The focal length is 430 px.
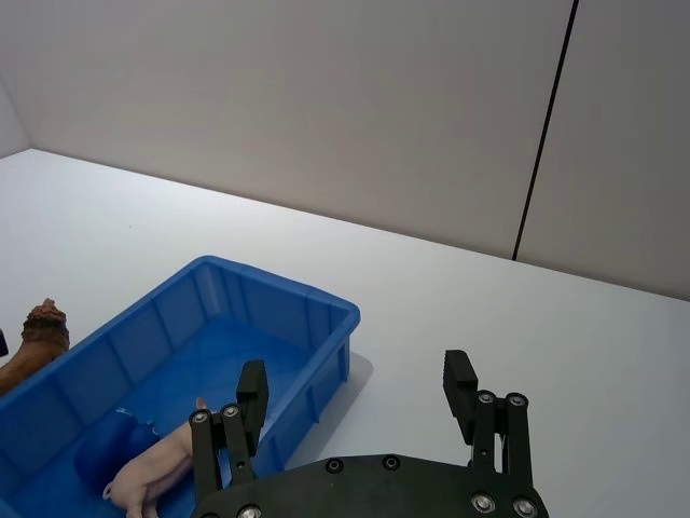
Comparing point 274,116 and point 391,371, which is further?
point 274,116

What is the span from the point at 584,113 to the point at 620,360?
0.769ft

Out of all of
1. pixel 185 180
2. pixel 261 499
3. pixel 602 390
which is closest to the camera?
pixel 261 499

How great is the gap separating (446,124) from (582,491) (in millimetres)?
364

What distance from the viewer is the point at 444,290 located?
0.471 meters

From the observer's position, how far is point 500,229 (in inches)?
20.02

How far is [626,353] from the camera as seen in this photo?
0.391m

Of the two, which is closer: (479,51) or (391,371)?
(391,371)

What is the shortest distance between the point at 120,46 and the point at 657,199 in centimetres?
72.3

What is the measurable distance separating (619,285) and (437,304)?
0.206 m

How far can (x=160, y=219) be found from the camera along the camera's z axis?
618 mm

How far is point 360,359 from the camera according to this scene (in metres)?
0.396

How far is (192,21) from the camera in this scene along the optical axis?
0.549 meters

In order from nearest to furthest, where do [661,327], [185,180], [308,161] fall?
[661,327] → [308,161] → [185,180]

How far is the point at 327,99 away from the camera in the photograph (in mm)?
524

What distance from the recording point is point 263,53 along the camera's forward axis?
530 mm

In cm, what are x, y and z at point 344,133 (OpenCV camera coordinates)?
(0.1, -16.0, 53.9)

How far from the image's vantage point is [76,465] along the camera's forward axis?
0.957 feet

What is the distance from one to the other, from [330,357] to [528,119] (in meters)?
0.316

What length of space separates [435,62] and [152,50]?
16.28 inches

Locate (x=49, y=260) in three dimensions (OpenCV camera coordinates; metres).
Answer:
(-0.384, 0.002, 0.549)

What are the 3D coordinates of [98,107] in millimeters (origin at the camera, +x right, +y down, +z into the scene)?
(-419, -261, 721)

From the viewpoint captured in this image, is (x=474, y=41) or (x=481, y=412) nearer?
(x=481, y=412)
